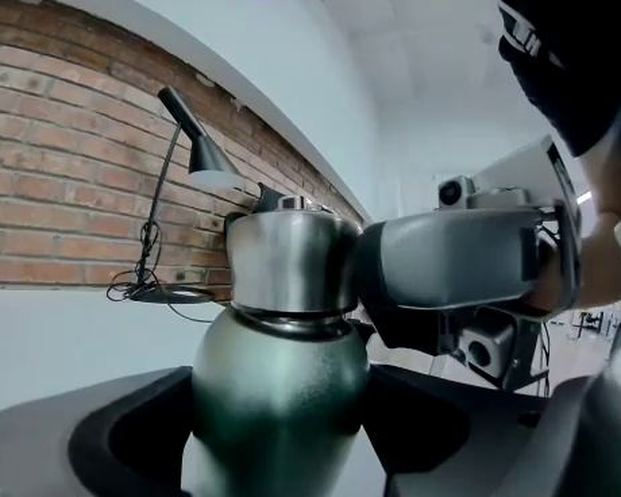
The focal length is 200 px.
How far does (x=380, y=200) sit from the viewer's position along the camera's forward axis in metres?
2.442

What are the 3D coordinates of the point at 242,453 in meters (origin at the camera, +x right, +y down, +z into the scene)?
(-0.026, 0.085, 0.057)

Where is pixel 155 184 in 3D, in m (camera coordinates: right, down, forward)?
(-0.410, -0.186, 0.450)

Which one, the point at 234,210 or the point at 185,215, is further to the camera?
the point at 234,210

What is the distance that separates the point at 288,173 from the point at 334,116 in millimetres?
531

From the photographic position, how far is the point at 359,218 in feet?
7.165

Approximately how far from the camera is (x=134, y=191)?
1.307 feet

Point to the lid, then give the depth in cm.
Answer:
(289,262), 7.6 cm

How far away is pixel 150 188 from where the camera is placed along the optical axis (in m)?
0.437

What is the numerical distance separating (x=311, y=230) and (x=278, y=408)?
6.9cm

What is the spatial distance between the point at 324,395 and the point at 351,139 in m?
1.681

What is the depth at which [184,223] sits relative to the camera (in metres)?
0.538

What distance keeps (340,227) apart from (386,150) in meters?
2.926

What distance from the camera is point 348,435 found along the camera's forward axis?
7.4cm

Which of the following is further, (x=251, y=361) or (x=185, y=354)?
(x=185, y=354)

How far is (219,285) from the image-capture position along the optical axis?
667 mm

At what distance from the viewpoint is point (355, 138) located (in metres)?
1.563

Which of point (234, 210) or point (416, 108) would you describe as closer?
point (234, 210)
